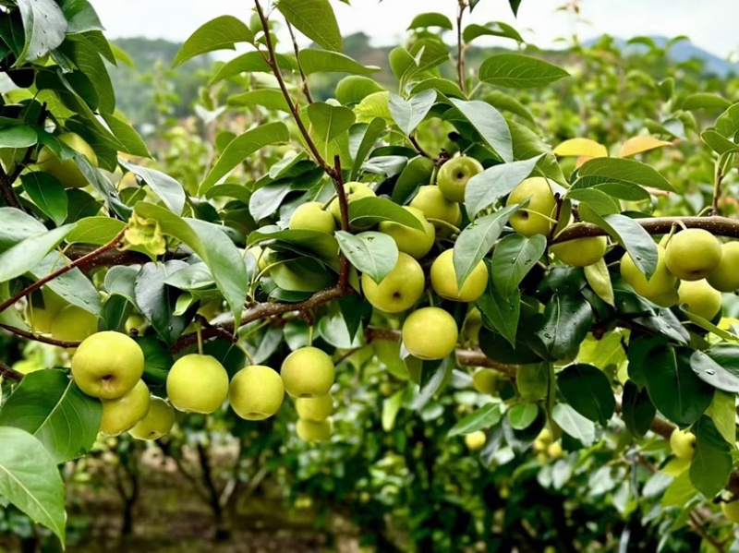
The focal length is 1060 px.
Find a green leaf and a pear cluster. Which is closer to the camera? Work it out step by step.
Green leaf: pixel (206, 251), depth ~ 85.6 cm
Pear cluster: pixel (688, 272), depth ~ 103.5 cm
Compare the depths: 85.6 < 103.5
Closer to the camera: green leaf
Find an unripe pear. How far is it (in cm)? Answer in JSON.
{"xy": [107, 365], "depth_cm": 94.9}
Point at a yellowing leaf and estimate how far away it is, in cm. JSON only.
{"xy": [581, 149], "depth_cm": 128.8}
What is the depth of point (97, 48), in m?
1.101
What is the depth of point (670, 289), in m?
1.073
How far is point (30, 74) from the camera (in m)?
1.096
